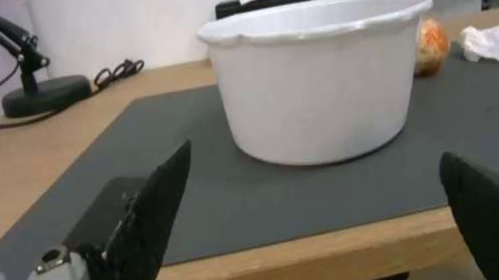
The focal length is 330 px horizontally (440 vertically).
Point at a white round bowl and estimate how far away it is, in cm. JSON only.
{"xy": [316, 74], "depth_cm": 24.1}
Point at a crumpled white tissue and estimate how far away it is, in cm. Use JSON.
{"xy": [494, 44], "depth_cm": 45.2}
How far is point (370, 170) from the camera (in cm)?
27.5
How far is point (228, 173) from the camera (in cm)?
30.4
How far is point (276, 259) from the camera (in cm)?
21.7
